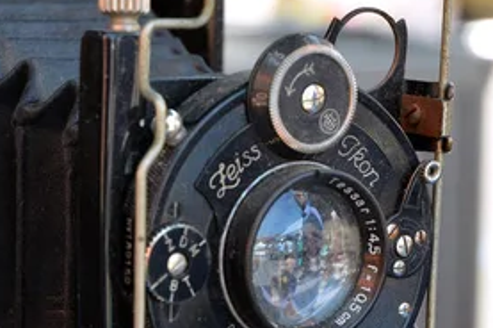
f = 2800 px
1. From this vantage point, how far off is the front lens element? A rough figure will do.
0.48 m
2. What's the camera depth reading for the shutter speed dial? A rough figure will do.
0.47 m
3. At what distance from the camera does the camera lens at (303, 255) appear? A rough figure will do.
0.48 m
4. What distance separates the front lens element at (305, 257) from the spot at pixel (45, 216)? A rough figure will do.
0.05 m
5. Please report the distance between the lens and the spot at pixel (232, 307). A rough figure will do.
0.47 m
6. Find the distance between the spot at pixel (189, 148) and the camera. A rough figure will do.
0.47 m
7. I want to know how far the spot at pixel (45, 216) is from the camera. A rough figure will do.
0.51 m
